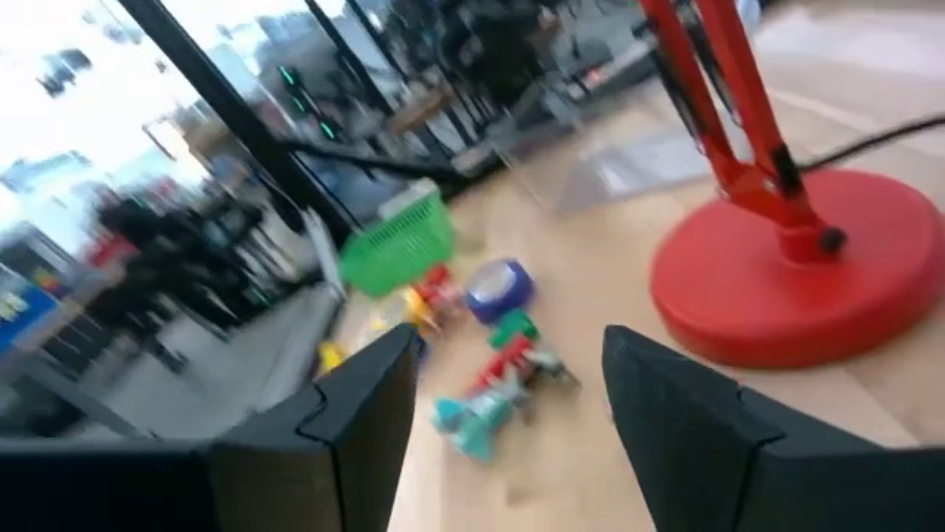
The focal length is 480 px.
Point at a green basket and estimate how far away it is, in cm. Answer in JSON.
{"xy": [389, 256], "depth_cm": 59.2}
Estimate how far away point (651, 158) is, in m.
0.484
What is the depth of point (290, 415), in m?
0.064
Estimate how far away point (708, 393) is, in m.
0.072
